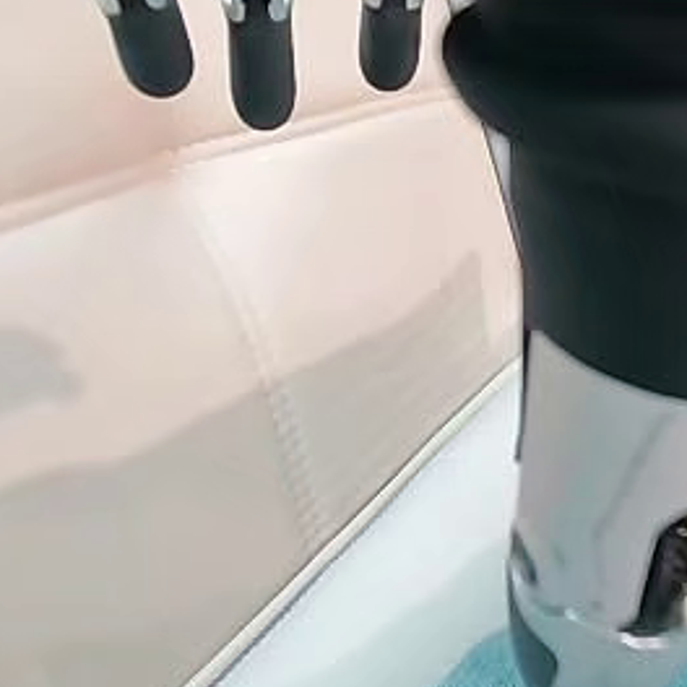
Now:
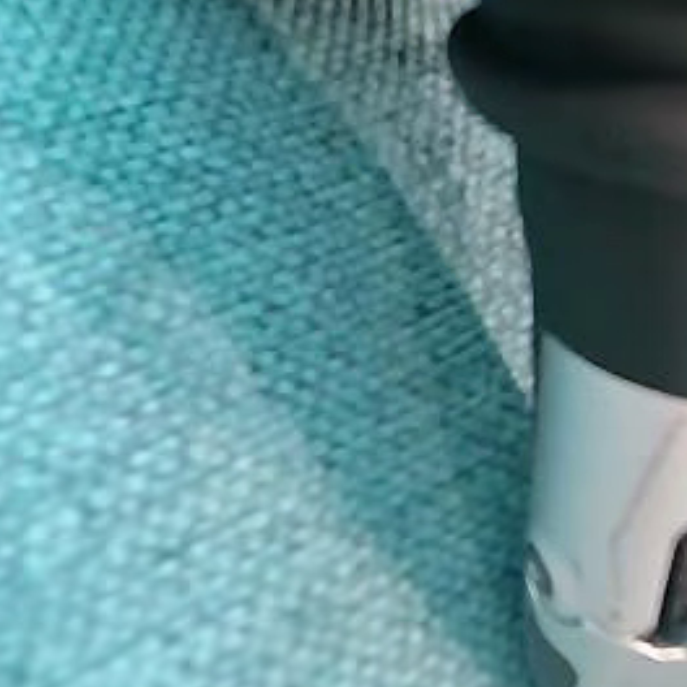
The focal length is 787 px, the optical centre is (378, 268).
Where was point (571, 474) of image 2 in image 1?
moved
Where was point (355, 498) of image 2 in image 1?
out of view
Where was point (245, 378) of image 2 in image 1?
out of view
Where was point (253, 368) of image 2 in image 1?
out of view
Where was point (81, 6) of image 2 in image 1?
out of view
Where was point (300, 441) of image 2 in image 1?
out of view
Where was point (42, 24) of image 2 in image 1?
out of view
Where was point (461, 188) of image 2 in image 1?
out of view
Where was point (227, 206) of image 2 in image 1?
out of view
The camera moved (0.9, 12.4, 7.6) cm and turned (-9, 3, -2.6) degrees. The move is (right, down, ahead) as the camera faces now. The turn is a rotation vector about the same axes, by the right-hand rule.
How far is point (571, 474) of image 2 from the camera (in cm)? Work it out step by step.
Match in image 1: it moved, so can't triangulate
Estimated depth: about 7.2 cm
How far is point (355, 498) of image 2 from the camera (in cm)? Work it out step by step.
Match in image 1: out of view, so can't triangulate
Estimated depth: about 8.6 cm
